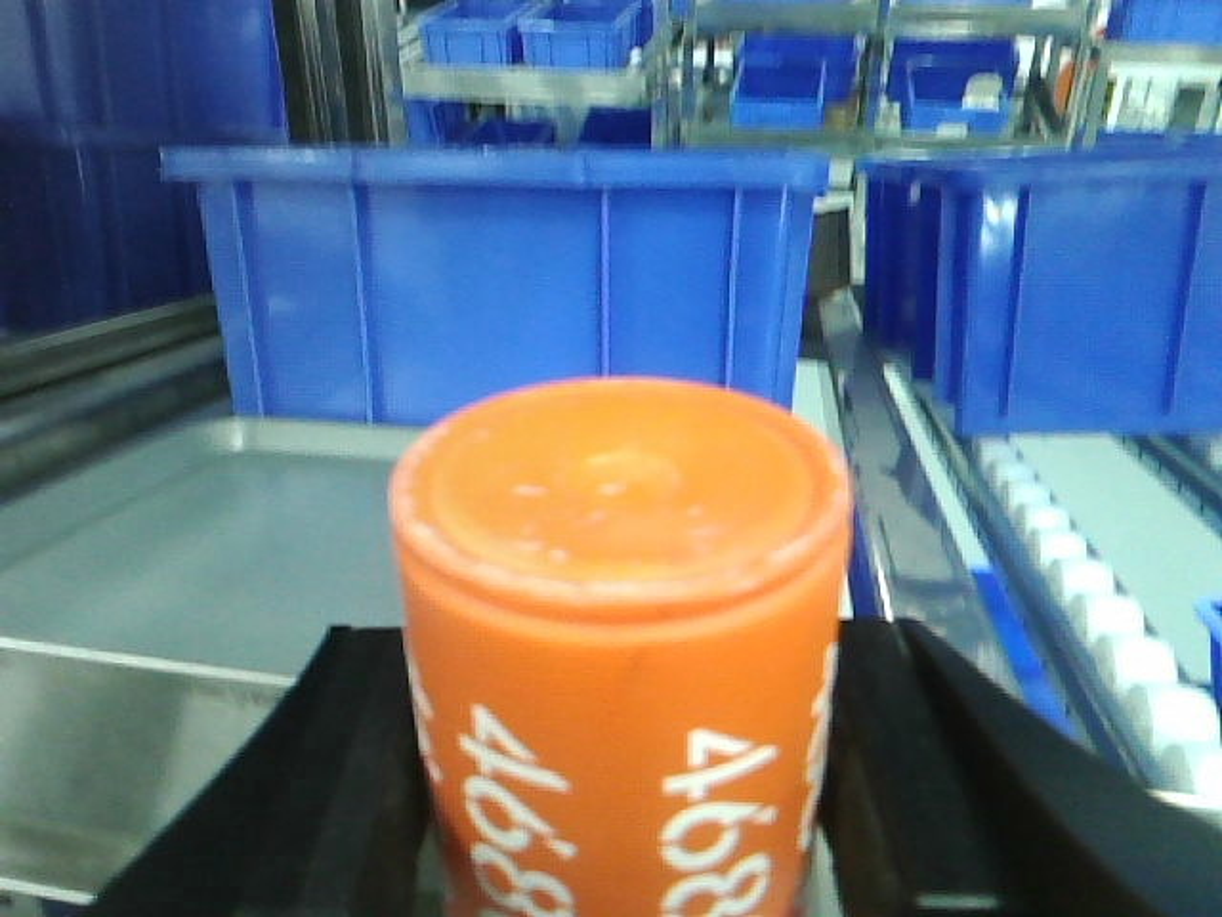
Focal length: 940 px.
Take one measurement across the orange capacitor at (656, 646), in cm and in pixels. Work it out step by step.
True span ≈ 3.9 cm
Edges: (405, 646), (835, 646)
Span in pixels = 835 − 405 = 430 px
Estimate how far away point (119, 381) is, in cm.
62.9
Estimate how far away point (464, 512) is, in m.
0.082
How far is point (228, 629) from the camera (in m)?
0.359
